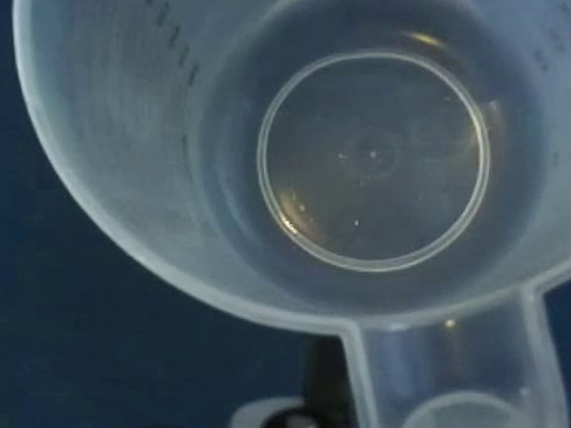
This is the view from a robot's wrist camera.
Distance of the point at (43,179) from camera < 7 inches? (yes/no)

No.

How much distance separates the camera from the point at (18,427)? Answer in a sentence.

From where the picture was taken, the point at (18,427) is about 12.1 inches away.

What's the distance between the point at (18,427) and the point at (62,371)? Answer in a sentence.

A straight line from the point at (18,427) to the point at (62,371) would be 1.1 inches long.

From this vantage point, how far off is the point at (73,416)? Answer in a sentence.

The range from the camera to the point at (73,416) is 12.0 inches.

